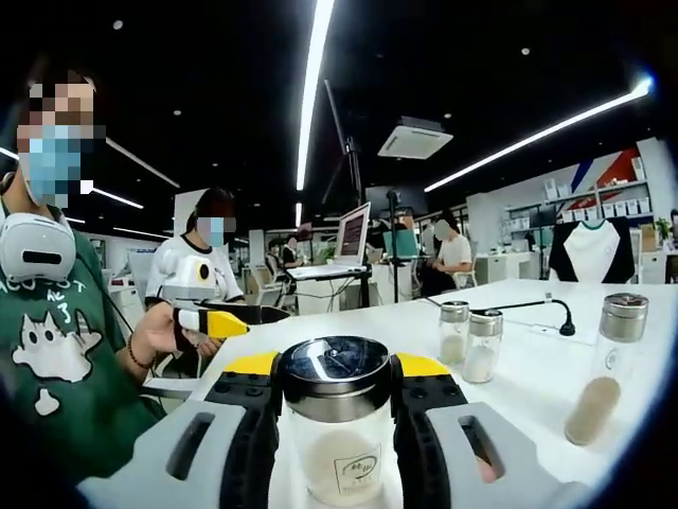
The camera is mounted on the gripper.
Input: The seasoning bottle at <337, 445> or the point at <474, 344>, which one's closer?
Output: The seasoning bottle at <337, 445>
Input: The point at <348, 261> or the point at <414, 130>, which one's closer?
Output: The point at <348, 261>
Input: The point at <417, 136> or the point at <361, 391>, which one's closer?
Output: The point at <361, 391>
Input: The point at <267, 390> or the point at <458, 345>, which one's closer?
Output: The point at <267, 390>
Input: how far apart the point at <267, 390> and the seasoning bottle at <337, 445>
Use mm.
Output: 45 millimetres
